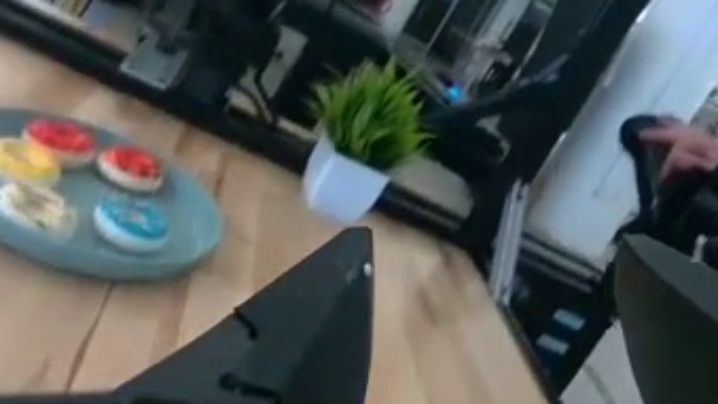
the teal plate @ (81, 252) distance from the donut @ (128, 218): 47 mm
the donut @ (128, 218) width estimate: 42 mm
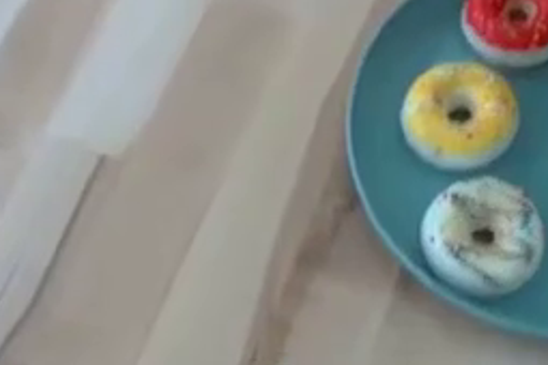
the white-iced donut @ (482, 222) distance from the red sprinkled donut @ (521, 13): 105 mm
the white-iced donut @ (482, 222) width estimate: 48 mm
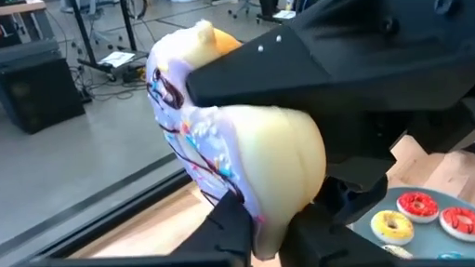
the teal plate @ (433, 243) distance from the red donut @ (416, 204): 55 mm
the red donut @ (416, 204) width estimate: 52 mm
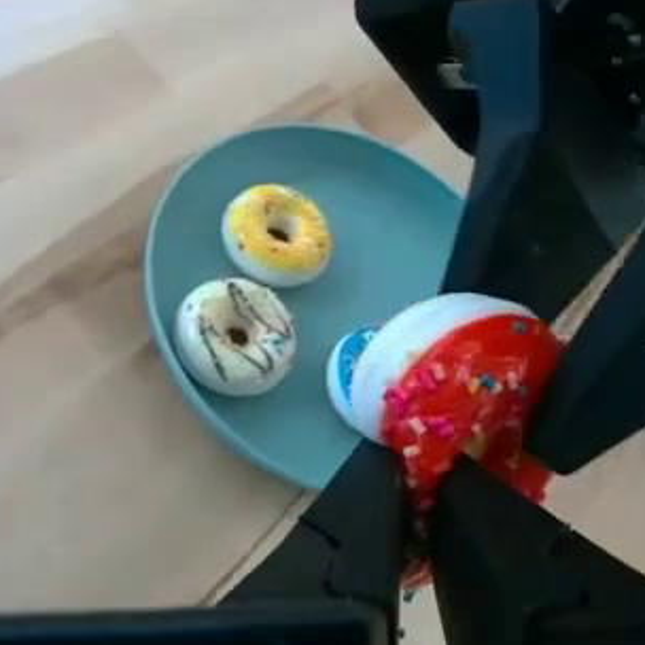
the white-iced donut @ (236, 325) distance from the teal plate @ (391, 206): 123 mm
